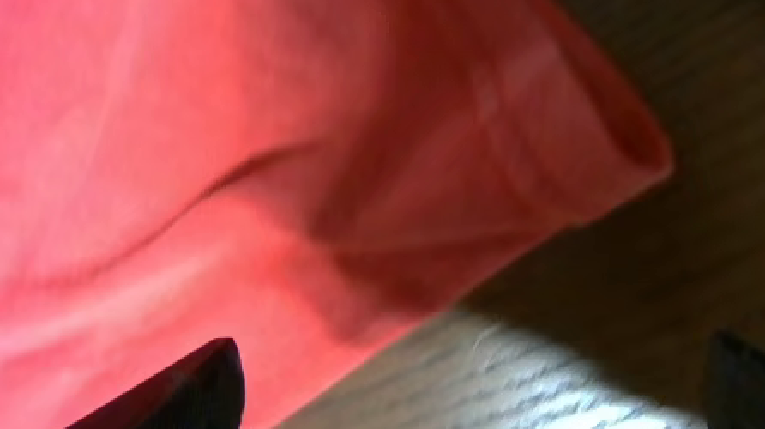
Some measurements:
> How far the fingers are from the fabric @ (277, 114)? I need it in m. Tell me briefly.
Straight-line range from the fingertips to the fabric @ (277, 114): 0.075 m.
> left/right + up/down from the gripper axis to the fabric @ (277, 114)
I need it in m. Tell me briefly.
Shift 0.044 m left and 0.032 m up.
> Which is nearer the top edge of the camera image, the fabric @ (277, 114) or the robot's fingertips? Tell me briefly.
The fabric @ (277, 114) is nearer the top of the camera image than the robot's fingertips.
